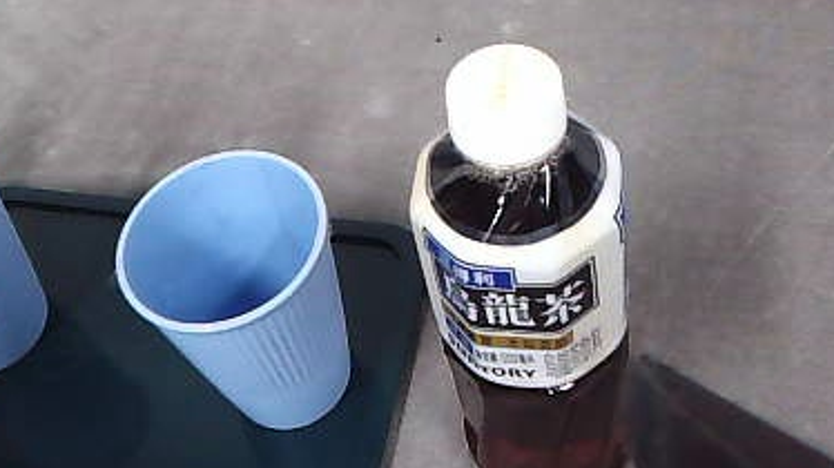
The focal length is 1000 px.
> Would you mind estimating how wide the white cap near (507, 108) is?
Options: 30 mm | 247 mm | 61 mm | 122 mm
30 mm
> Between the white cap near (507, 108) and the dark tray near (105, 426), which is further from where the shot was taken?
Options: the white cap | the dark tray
the dark tray
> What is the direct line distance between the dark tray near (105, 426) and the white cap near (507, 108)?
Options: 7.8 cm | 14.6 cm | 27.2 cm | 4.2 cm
27.2 cm
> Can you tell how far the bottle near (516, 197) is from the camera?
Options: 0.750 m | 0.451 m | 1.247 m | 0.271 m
0.271 m
